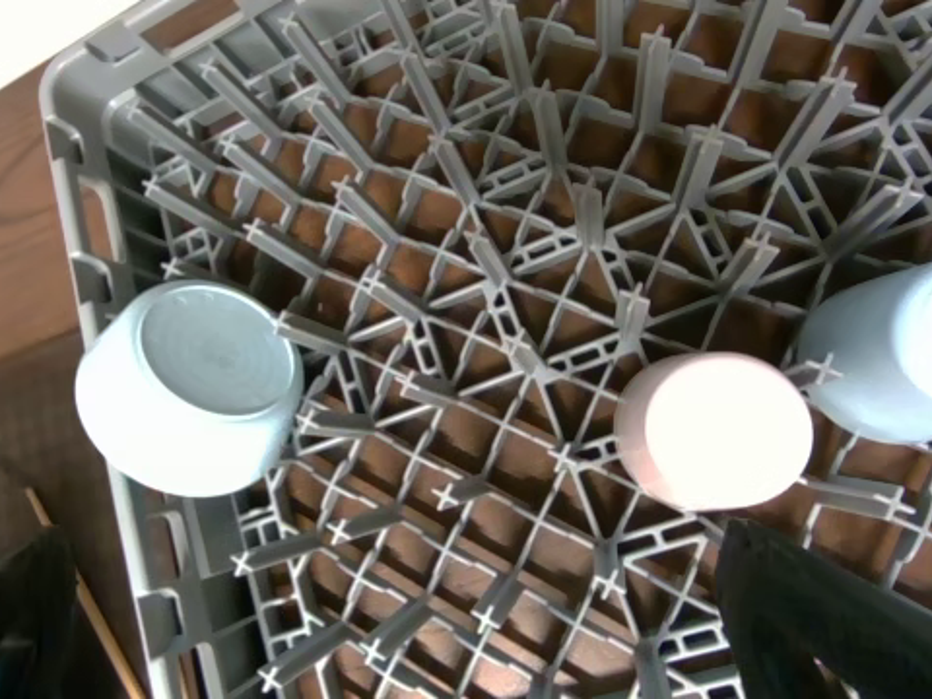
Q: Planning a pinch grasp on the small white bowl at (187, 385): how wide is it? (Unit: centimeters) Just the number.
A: 10.2
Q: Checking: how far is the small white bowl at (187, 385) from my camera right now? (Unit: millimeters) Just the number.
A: 294
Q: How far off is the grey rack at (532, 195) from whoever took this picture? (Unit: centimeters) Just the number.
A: 37.1
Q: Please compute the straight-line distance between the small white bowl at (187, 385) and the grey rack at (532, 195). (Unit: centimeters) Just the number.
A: 22.1
